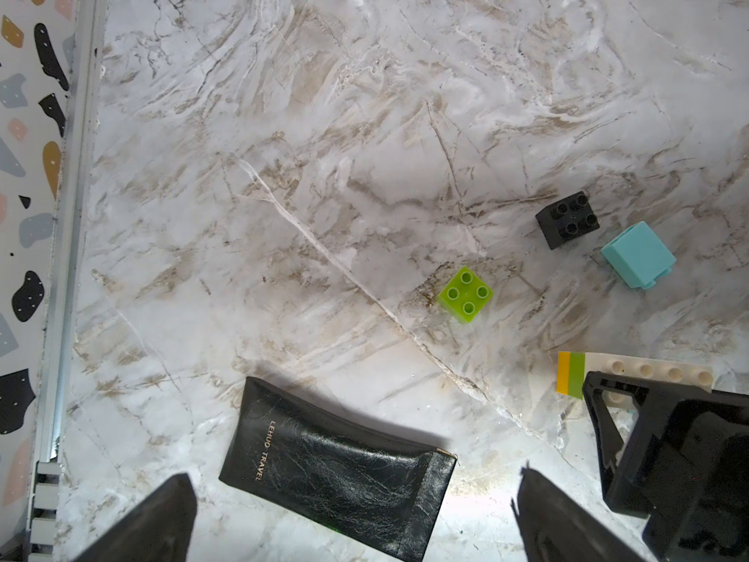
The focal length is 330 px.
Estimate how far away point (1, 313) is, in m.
0.316
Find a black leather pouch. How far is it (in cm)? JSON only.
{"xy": [362, 480], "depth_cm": 25.3}
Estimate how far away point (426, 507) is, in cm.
25.3
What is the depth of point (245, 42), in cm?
31.6
